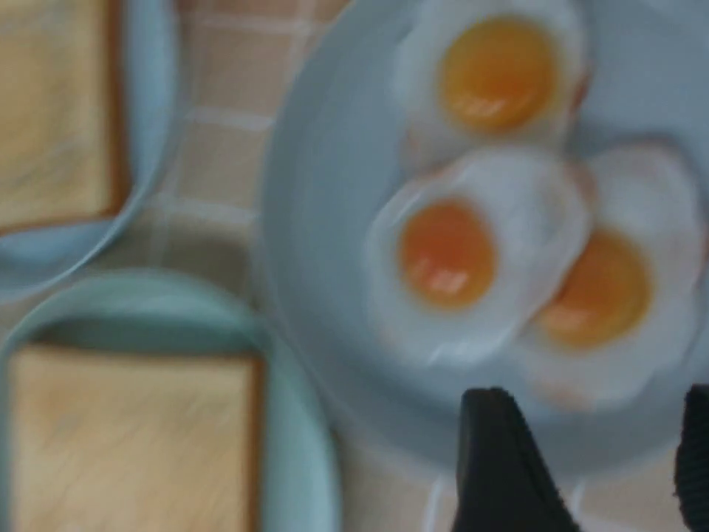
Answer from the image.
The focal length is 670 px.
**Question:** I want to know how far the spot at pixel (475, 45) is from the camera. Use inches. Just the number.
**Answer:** 9.9

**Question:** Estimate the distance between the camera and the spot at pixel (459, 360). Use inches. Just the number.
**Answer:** 10.2

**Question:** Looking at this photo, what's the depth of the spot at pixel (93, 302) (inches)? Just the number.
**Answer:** 12.0

